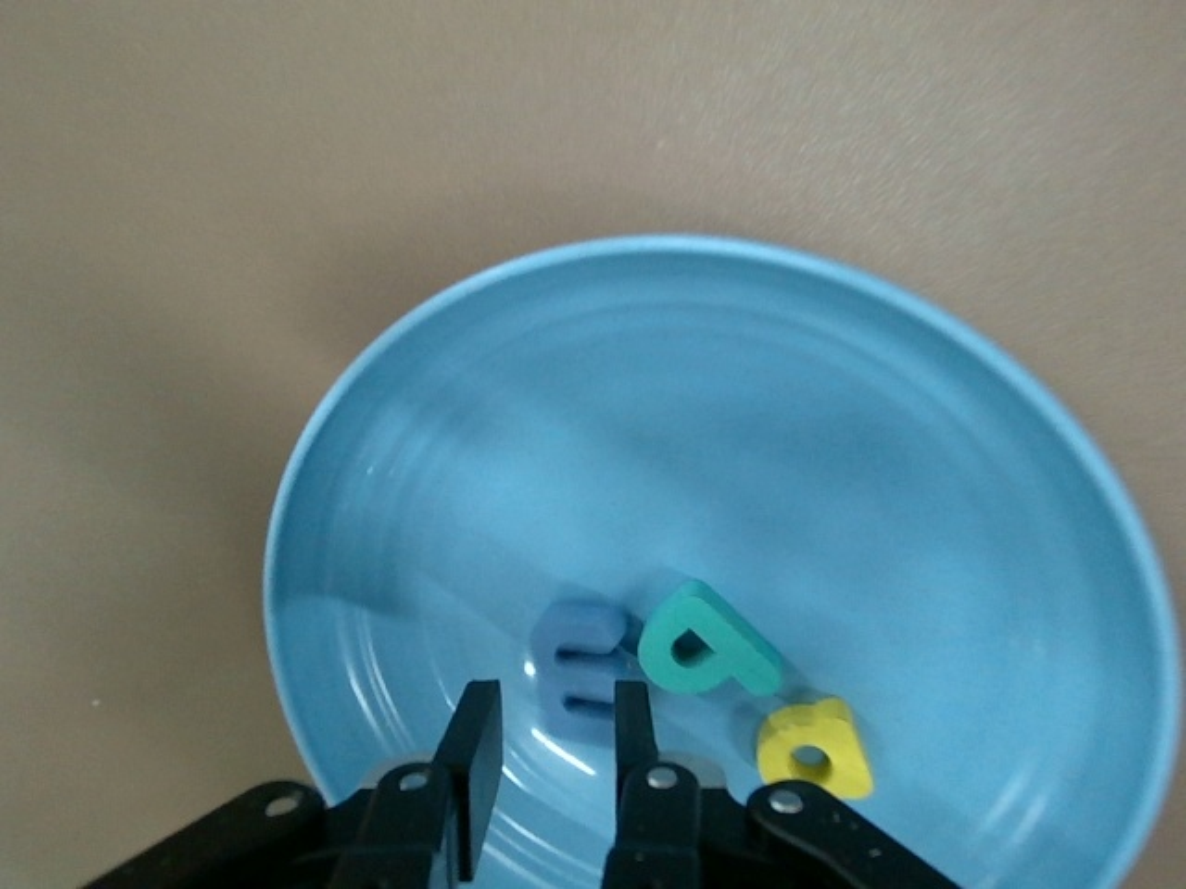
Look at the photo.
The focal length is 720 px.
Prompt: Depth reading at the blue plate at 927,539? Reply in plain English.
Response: 6.1 inches from the camera.

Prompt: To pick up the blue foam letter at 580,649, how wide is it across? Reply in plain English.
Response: About 1.0 inches across.

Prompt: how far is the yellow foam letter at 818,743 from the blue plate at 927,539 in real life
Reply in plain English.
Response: Roughly 2.2 inches in a straight line.

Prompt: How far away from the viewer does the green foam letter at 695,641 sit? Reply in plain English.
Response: 6.8 inches or so.

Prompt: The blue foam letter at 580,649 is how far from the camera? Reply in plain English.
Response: Its depth is about 7.1 inches.

